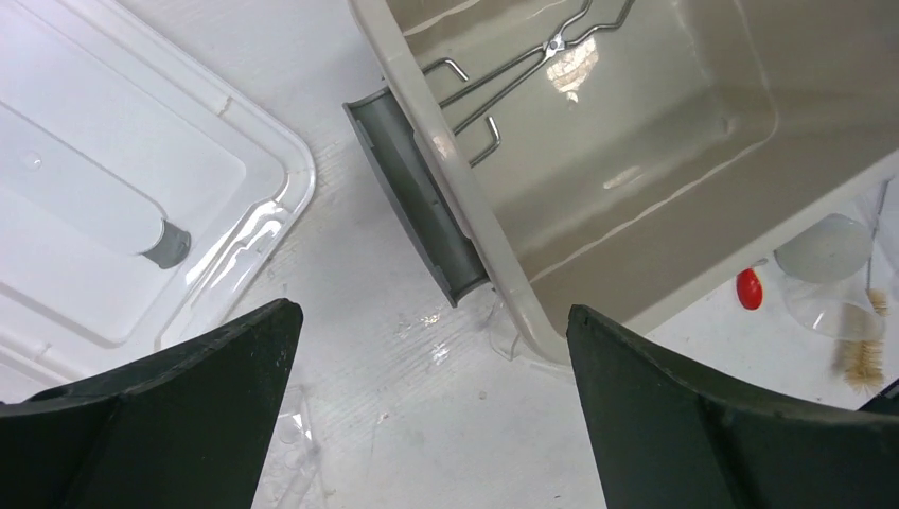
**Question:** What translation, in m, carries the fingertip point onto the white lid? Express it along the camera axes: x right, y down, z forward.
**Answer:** (-0.192, -0.086, 0.143)

